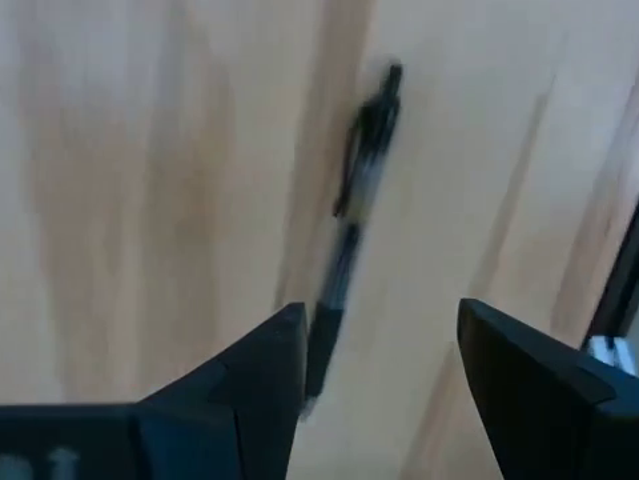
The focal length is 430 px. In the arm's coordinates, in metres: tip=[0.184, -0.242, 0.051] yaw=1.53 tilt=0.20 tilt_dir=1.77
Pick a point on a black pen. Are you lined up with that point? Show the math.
Black pen: pixel (350, 228)
Spot straight below the gripper: (338, 249)
Offset right in the image ≈ 0.005 m
Offset up in the image ≈ 0.007 m
Image right, in the arm's axes = (cos(yaw), sin(yaw)) = (cos(1.53), sin(1.53)) = (0.041, 0.999)
Image up, in the arm's axes = (-sin(yaw), cos(yaw)) = (-0.999, 0.041)
Move = offset right × image right + offset up × image up = 0.005 × (0.041, 0.999) + 0.007 × (-0.999, 0.041) = (-0.007, 0.005) m
Goal = tip + move = (0.184, -0.242) + (-0.007, 0.005) = (0.177, -0.237) m
Length of the move = √((-0.007)² + 0.005²) = 0.009 m
Lined up (within 0.02 m)? 0.009 < 0.02, so yes
